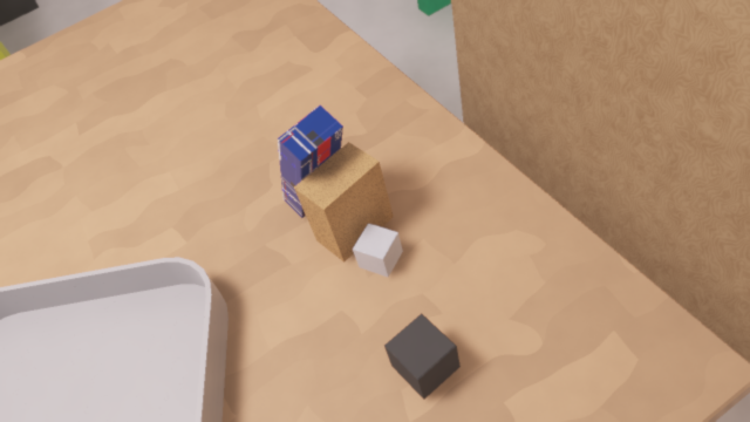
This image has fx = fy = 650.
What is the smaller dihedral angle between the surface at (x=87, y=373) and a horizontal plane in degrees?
0

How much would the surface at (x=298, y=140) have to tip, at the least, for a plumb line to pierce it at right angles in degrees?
22

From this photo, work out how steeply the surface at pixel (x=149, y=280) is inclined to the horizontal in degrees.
90

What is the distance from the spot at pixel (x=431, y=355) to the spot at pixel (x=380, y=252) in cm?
10.6

